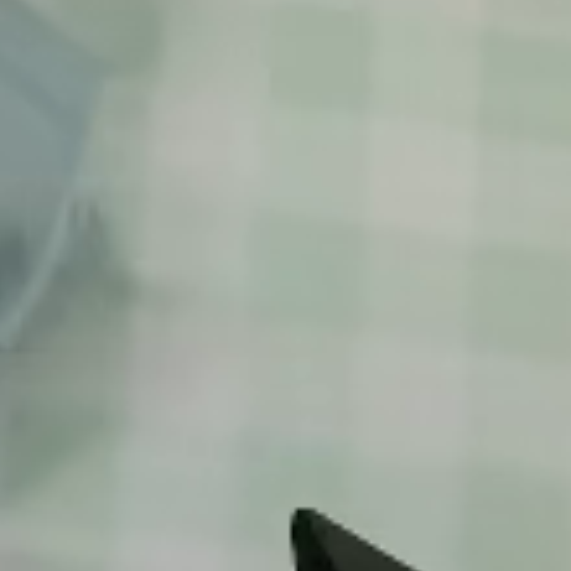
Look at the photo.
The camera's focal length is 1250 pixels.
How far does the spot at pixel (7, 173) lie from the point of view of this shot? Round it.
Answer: The depth is 40 cm.
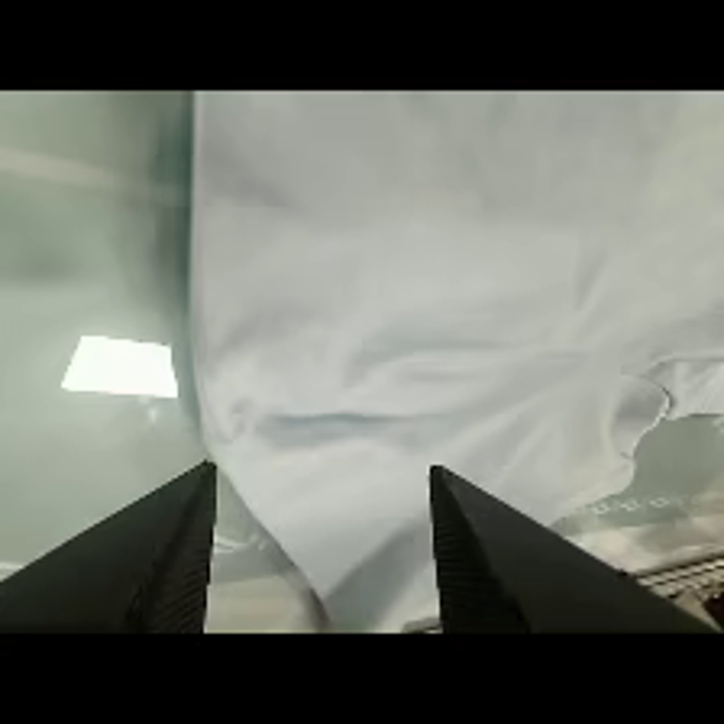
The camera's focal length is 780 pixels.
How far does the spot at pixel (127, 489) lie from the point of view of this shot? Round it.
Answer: The depth is 27 cm.
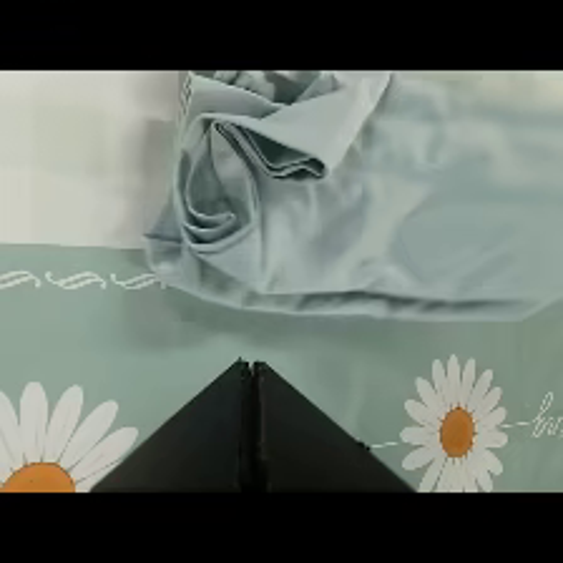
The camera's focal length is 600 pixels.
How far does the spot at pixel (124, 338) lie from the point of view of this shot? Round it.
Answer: The depth is 34 cm.
